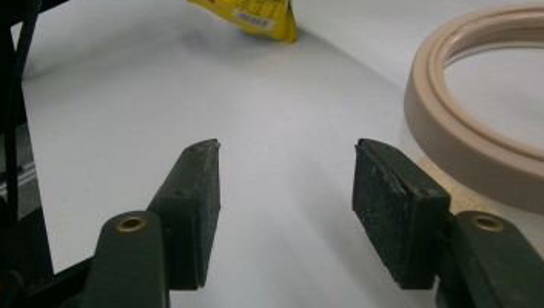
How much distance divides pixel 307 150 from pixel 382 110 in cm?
5.9

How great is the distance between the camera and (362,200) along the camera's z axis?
0.333 ft

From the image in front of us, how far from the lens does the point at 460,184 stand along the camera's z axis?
10.5 cm

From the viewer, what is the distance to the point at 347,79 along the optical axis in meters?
0.252

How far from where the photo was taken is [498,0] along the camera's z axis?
27.9 centimetres

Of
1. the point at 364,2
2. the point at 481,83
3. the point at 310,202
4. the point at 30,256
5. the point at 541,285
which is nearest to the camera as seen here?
the point at 541,285

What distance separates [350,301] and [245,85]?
0.578 ft

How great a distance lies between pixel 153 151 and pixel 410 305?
0.186 meters

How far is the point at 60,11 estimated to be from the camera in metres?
0.413

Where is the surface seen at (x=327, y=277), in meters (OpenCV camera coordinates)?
(0.027, 0.060, 0.165)

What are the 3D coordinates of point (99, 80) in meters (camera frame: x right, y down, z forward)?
(-0.163, -0.069, 0.309)

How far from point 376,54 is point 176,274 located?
239 mm

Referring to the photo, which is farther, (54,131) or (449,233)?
(54,131)

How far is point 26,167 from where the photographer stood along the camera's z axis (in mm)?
1214

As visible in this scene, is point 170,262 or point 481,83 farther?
point 481,83

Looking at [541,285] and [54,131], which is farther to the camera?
[54,131]

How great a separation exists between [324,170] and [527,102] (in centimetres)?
13.3

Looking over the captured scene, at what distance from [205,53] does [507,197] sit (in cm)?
26.8

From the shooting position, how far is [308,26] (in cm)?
30.3

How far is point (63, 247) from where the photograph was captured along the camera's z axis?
203 millimetres

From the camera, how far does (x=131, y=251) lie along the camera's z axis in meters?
0.060

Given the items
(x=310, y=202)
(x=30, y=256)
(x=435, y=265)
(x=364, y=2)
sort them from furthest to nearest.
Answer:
(x=364, y=2) > (x=30, y=256) > (x=310, y=202) > (x=435, y=265)

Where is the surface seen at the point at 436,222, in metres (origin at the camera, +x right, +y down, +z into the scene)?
(0.035, 0.015, 0.073)
